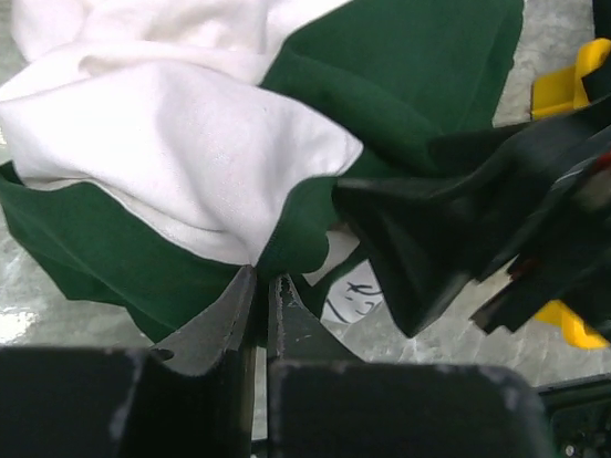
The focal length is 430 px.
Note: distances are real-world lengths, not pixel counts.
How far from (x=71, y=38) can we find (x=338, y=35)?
14.3 centimetres

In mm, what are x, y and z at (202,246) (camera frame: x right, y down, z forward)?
(-45, 7, 186)

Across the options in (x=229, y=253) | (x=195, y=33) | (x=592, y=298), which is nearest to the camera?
(x=592, y=298)

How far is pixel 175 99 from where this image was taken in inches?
7.05

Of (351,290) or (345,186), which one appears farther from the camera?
(351,290)

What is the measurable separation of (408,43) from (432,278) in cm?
16.6

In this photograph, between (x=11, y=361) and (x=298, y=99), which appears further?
(x=298, y=99)

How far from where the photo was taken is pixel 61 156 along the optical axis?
17.2 centimetres

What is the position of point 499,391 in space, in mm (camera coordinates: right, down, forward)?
(14, 12, 33)

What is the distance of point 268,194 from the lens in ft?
0.570

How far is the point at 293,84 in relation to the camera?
0.731 feet

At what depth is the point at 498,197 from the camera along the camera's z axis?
0.123 meters

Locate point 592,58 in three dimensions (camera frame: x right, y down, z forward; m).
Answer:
(0.223, -0.133, 0.343)

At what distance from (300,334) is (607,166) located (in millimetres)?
96

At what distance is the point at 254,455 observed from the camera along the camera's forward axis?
30.1cm

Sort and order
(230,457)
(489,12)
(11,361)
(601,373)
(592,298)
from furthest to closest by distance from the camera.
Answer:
(601,373), (489,12), (592,298), (230,457), (11,361)

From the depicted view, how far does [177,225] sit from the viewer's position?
0.185m

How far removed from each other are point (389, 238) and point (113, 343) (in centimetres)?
18.2

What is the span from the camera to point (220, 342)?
82mm

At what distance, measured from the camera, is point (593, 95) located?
1.095ft

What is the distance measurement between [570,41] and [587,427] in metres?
0.380

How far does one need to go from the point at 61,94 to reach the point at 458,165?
0.196 m

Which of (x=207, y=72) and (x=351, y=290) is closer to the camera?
(x=207, y=72)
